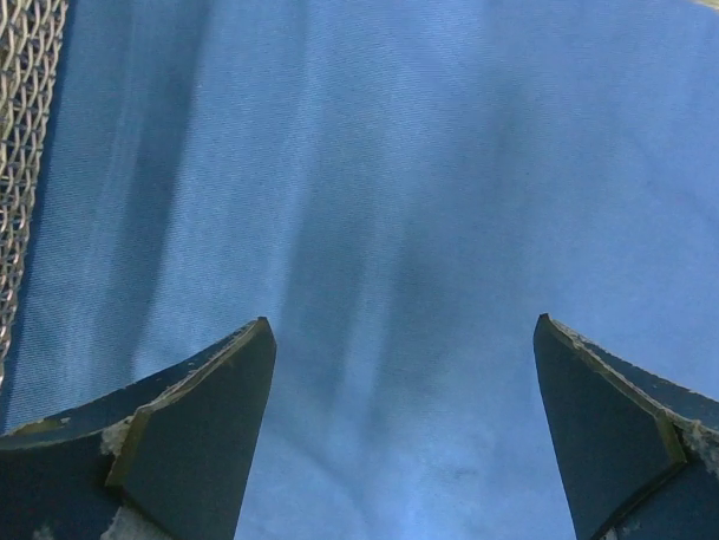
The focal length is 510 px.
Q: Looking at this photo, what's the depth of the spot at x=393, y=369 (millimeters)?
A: Around 180 millimeters
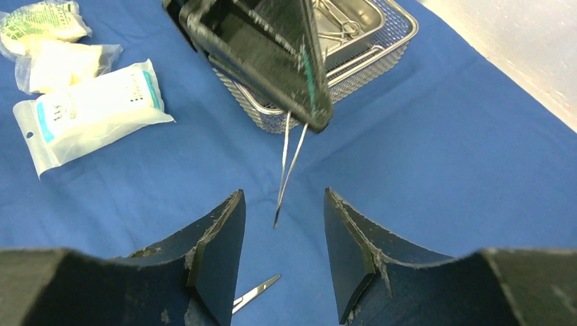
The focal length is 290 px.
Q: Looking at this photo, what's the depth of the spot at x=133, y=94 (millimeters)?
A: Around 343 millimeters
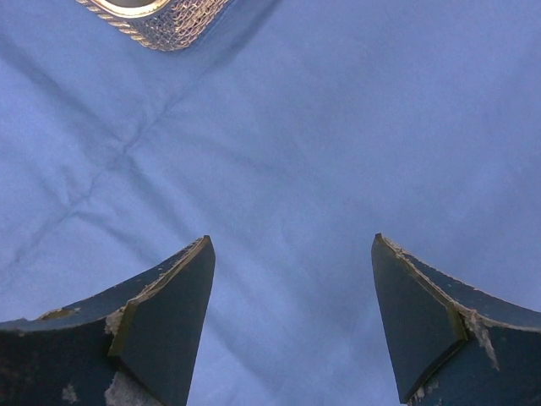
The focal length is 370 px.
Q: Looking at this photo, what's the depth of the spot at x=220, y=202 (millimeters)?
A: Around 262 millimeters
